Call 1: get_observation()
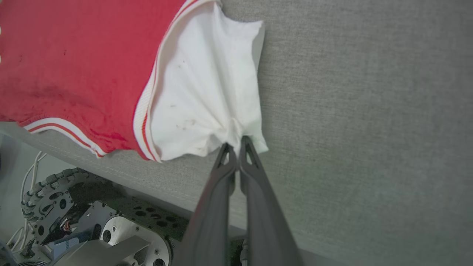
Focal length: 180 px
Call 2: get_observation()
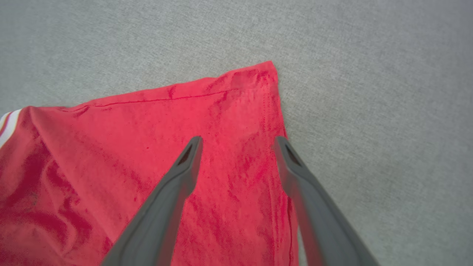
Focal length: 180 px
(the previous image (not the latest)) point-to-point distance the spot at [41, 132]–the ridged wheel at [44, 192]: 326 mm.
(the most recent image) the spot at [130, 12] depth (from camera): 200 mm.
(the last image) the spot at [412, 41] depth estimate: 179 mm.
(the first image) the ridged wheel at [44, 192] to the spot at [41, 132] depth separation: 196 mm.
